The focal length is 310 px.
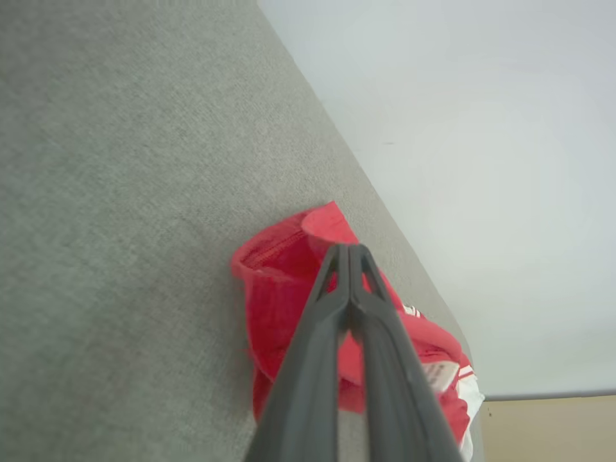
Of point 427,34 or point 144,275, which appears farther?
point 427,34

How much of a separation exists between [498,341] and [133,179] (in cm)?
107.2

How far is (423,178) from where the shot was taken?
0.591 meters

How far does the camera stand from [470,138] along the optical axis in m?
0.522

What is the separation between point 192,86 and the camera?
191mm

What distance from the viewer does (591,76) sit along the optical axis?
1.394 ft

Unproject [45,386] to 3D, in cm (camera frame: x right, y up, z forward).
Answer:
(-8.5, -5.1, 10.2)

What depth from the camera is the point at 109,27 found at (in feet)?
0.520

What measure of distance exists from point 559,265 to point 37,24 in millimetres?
895

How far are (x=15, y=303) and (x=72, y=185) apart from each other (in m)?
0.046

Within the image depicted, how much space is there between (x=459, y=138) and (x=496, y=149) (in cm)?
7.0

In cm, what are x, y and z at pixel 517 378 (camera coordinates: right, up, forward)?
(75.8, -53.4, 102.7)

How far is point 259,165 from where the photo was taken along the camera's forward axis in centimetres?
21.9

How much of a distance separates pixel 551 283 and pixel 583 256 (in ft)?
0.343

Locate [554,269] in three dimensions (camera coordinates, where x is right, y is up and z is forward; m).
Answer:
(0.584, -0.091, 0.677)

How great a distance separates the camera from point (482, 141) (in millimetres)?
521

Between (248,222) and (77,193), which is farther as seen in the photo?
(248,222)

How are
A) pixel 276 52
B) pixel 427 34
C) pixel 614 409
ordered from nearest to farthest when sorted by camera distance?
1. pixel 276 52
2. pixel 427 34
3. pixel 614 409

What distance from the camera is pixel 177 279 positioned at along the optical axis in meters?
0.147

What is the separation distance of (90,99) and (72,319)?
0.092 metres

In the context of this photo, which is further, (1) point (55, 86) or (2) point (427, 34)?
(2) point (427, 34)

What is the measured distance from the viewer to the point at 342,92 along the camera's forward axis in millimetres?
518

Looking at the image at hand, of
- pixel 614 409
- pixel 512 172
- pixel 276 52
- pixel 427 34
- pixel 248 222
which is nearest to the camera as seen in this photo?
pixel 248 222
